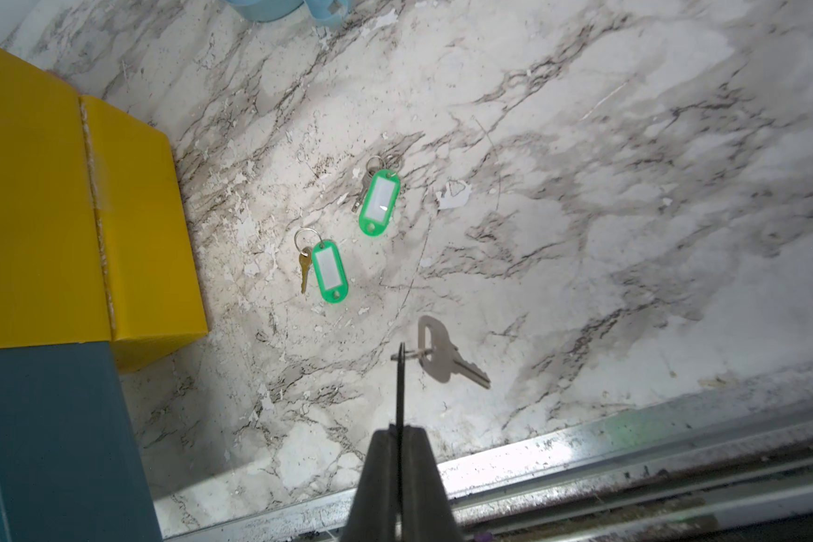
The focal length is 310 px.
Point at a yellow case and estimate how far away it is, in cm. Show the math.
Position in the image: (156, 311)
Edges: (99, 234), (184, 223)
Apparent size = sqrt((184 - 99)^2 + (234 - 223)^2) = 86 px
Real size ≈ 6.7 cm
Depth = focal length * real size / apparent size = 310 * 6.7 / 86 = 24.2 cm
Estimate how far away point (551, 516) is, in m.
0.19
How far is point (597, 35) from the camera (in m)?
0.20
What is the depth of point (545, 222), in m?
0.20
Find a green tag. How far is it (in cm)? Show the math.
Position in the image: (327, 260)
Edges: (321, 242), (338, 302)
Apparent size = sqrt((338 - 321)^2 + (302 - 242)^2) = 62 px
Real size ≈ 4.7 cm
Depth = focal length * real size / apparent size = 310 * 4.7 / 62 = 23.5 cm
